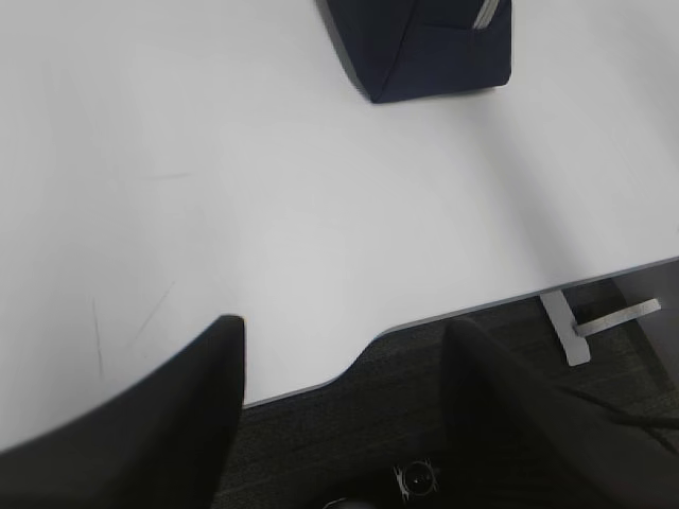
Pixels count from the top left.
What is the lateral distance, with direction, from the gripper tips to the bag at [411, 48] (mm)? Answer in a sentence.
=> The lateral shift required before the jaws line up with the bag at [411, 48] is 52 millimeters right.
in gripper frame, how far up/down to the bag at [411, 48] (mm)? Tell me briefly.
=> It's 63 millimeters up.
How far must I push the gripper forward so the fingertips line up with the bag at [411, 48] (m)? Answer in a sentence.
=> Ignoring sideways offset, the bag at [411, 48] is ahead of the fingertips along the gripper's pointing direction by 0.34 meters.
